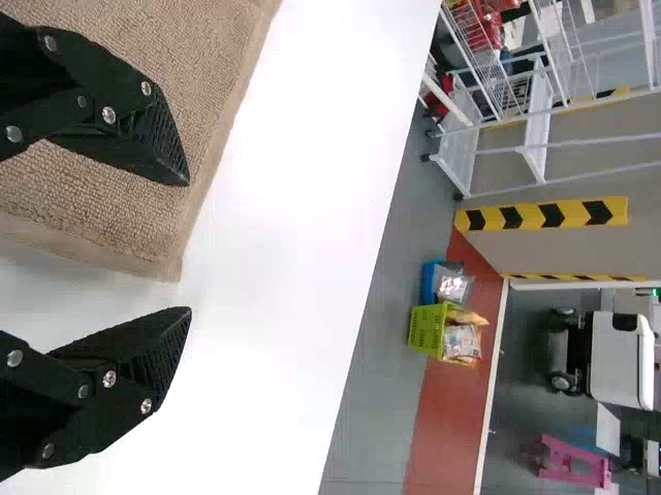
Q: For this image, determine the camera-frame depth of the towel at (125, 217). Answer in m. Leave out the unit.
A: 0.21
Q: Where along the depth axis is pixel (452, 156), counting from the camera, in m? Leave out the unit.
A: 2.09
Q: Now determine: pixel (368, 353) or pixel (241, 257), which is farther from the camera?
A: pixel (368, 353)
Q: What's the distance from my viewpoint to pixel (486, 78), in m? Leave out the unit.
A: 1.79
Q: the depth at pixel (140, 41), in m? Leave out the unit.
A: 0.22
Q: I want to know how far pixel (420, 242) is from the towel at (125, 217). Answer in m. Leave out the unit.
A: 1.85
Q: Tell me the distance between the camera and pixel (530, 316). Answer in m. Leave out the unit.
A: 3.20
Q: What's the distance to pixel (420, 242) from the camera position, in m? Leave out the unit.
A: 1.99
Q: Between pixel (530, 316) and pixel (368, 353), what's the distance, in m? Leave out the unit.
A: 2.10
